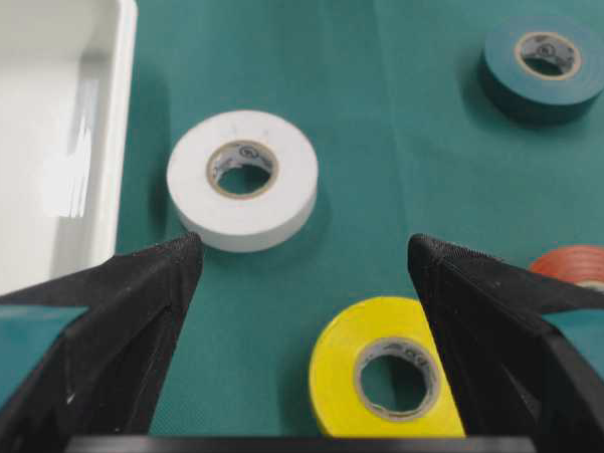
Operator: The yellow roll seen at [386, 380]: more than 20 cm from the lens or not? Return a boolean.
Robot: True
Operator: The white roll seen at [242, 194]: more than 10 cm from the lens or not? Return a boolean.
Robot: True
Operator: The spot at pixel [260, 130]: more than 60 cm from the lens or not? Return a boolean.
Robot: False
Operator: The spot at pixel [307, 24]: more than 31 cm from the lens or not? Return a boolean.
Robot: True
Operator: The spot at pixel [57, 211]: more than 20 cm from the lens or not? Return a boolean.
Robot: True
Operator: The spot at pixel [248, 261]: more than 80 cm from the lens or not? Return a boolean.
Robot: False
